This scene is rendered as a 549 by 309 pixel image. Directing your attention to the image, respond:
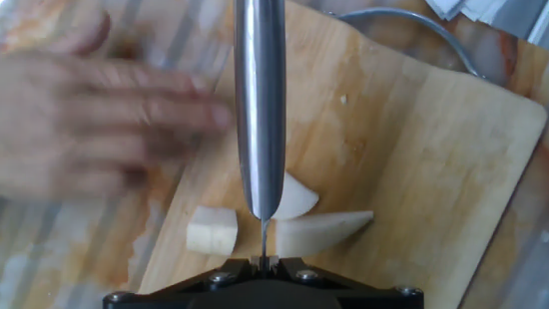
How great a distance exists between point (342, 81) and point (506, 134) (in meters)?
0.129

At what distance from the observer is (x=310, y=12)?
12.31 inches

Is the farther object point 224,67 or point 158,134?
point 224,67

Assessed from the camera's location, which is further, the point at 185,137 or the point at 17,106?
the point at 185,137

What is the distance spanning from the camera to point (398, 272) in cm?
35.2

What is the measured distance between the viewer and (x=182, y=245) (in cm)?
33.9

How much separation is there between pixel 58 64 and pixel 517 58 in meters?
0.316

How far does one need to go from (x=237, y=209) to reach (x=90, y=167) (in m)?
0.118

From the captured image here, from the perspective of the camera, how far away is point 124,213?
350 mm

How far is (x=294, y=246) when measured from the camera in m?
0.316

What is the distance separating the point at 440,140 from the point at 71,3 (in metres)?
0.285

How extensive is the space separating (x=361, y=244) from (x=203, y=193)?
12.6cm

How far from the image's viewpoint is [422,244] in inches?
13.72

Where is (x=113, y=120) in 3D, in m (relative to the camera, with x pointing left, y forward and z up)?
(0.088, 0.247, 0.019)

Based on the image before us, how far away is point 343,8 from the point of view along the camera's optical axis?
1.074ft

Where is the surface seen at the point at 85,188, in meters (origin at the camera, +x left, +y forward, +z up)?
(0.106, 0.254, -0.019)

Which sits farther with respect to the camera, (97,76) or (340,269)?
(340,269)

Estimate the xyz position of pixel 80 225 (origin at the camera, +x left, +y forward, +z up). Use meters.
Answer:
(0.150, 0.350, -0.055)

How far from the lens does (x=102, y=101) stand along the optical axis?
0.797 ft

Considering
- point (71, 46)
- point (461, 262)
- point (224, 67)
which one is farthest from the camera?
point (461, 262)

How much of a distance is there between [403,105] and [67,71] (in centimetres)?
22.3

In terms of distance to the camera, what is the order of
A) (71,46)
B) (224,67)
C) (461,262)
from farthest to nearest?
(461,262) → (224,67) → (71,46)

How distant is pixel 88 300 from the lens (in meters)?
0.361
